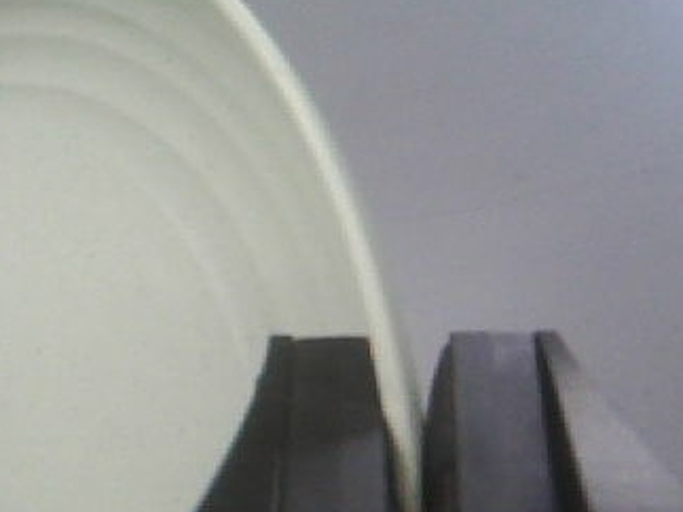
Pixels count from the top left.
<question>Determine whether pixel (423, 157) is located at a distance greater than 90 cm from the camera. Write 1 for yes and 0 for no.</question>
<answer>1</answer>
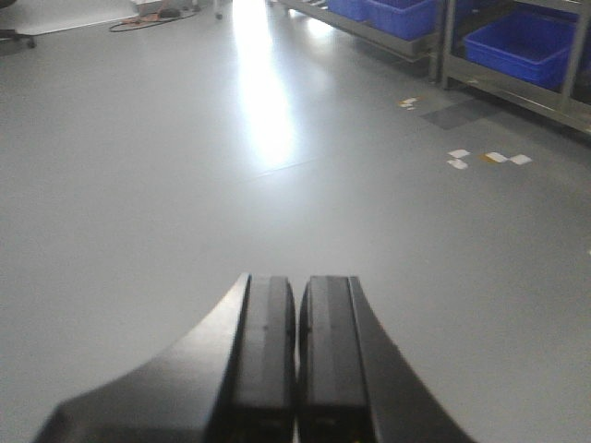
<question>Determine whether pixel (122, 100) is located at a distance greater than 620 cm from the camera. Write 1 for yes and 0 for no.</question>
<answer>0</answer>
